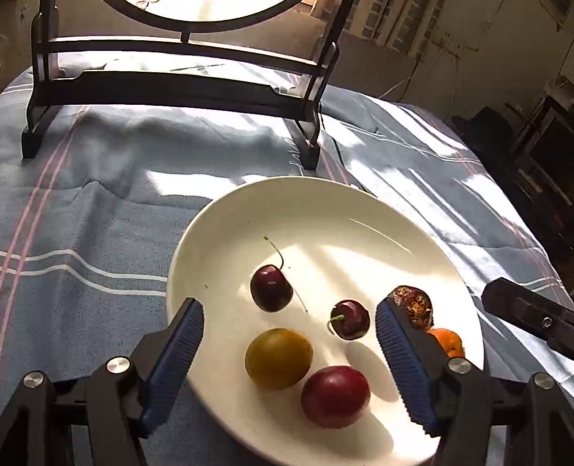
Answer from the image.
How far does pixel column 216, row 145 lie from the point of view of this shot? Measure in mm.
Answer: It's roughly 359 mm from the lens.
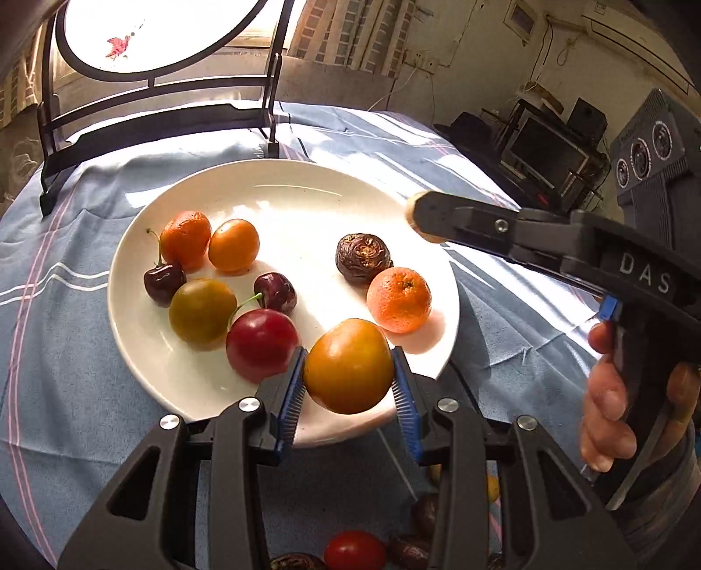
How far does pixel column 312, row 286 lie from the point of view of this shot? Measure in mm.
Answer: It's roughly 199 mm from the lens.
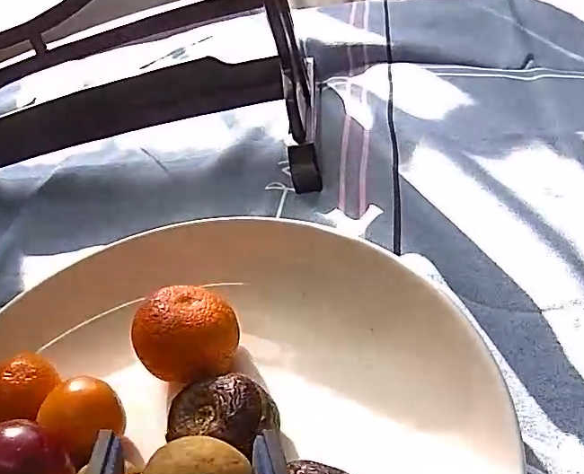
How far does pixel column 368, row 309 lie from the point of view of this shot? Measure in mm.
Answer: It's roughly 222 mm from the lens.
